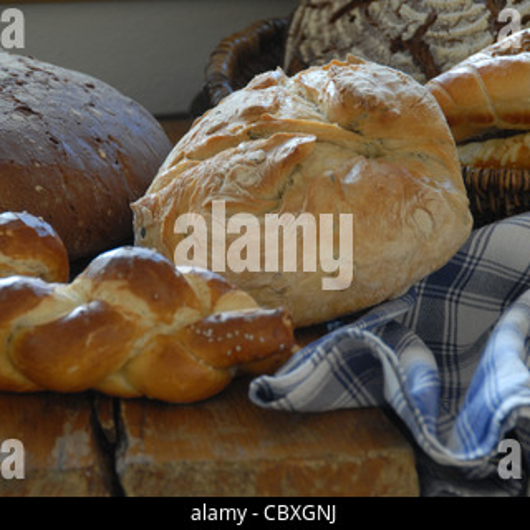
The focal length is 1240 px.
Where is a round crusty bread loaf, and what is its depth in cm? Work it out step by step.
Location: (318, 178)
Opposite edges: (133, 204), (461, 178)
Apparent span = sqrt((461 - 133)^2 + (204 - 178)^2) = 329 px
Real span ≈ 19.1 cm
Depth = focal length * real span / apparent span = 1240 * 19.1 / 329 = 72.0 cm
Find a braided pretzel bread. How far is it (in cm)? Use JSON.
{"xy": [121, 330], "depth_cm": 61.9}
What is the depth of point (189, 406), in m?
0.643
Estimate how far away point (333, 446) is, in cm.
61.3
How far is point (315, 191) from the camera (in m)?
0.700
